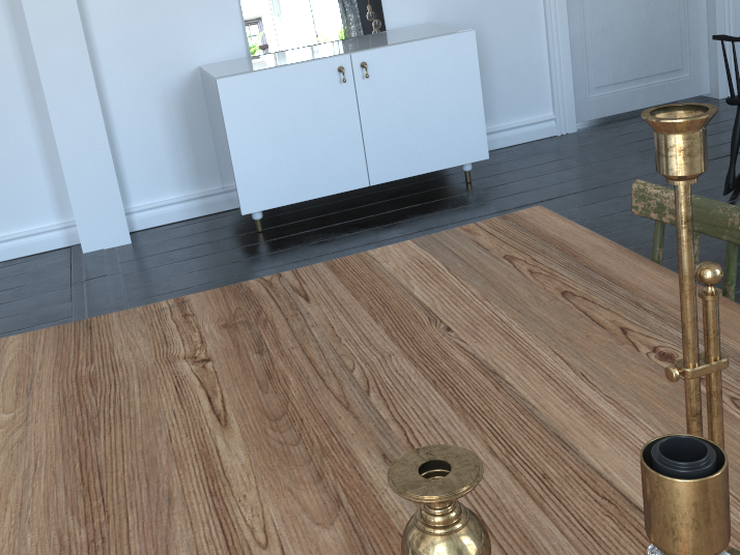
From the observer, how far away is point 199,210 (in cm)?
449

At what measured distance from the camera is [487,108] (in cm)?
483

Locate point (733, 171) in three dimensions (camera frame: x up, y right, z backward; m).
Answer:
(0.43, 1.45, -3.65)

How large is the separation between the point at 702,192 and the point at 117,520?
10.9ft

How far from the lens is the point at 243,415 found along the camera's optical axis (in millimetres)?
1149

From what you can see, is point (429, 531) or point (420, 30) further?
point (420, 30)

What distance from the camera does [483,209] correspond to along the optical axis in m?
3.99

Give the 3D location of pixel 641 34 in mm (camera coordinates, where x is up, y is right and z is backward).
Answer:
(1357, 1515, -5035)

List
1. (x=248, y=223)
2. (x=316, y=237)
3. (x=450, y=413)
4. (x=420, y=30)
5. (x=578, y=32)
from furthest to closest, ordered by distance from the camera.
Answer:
(x=420, y=30) → (x=578, y=32) → (x=248, y=223) → (x=316, y=237) → (x=450, y=413)

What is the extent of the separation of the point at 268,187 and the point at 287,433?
2.99 meters

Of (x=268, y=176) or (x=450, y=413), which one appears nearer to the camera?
(x=450, y=413)

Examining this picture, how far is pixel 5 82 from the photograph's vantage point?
4.04 metres

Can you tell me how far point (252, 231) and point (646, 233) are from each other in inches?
68.1

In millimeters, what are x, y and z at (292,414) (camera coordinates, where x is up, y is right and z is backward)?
(-166, -95, -1134)

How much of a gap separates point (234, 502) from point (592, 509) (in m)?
0.36

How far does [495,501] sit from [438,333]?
1.27ft

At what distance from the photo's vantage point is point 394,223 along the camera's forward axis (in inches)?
157

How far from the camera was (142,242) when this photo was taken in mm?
4245

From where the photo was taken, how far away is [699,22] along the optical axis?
16.8ft

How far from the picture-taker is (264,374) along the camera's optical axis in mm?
1244

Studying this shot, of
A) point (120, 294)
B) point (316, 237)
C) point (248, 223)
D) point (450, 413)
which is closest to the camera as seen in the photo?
point (450, 413)

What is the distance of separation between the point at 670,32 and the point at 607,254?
4095 mm

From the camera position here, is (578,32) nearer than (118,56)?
No
